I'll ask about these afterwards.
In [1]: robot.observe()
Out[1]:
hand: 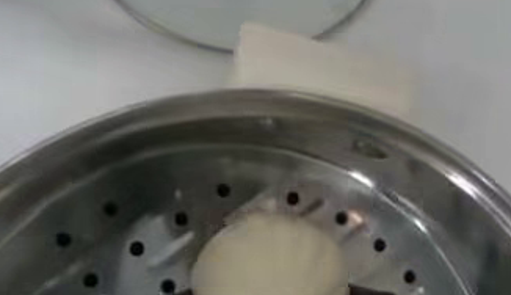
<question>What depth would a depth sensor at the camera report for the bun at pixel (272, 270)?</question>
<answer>around 9.2 inches</answer>
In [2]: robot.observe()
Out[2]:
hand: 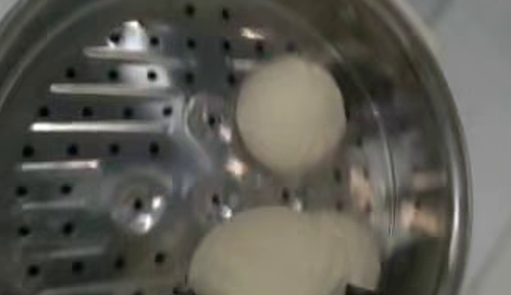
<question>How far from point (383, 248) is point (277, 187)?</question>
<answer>around 3.5 inches</answer>
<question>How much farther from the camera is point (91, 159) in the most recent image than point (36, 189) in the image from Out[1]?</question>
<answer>3.0 inches</answer>
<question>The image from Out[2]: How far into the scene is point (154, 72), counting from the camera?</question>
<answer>around 13.2 inches</answer>
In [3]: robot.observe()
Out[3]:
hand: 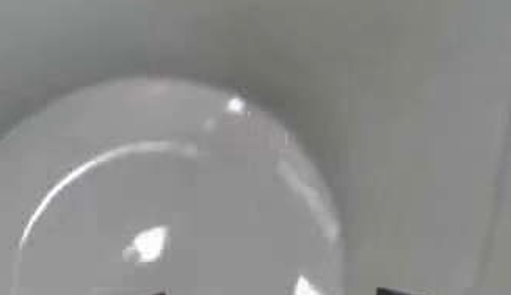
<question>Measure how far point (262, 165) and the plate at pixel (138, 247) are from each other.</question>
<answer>around 4.7 inches</answer>
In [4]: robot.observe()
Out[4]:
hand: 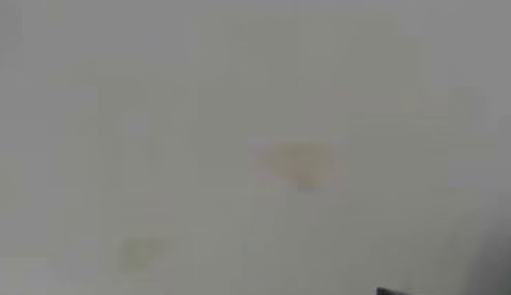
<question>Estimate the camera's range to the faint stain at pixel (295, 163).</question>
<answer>around 27.2 inches</answer>
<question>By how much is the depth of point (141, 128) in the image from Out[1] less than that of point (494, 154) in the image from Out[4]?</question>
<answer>19.7 inches</answer>
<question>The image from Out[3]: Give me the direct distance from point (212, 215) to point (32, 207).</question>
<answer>around 5.5 inches</answer>
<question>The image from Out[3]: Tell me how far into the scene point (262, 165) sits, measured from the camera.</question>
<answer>around 17.0 inches</answer>
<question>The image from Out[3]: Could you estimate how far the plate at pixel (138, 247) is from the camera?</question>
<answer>around 16.0 inches</answer>
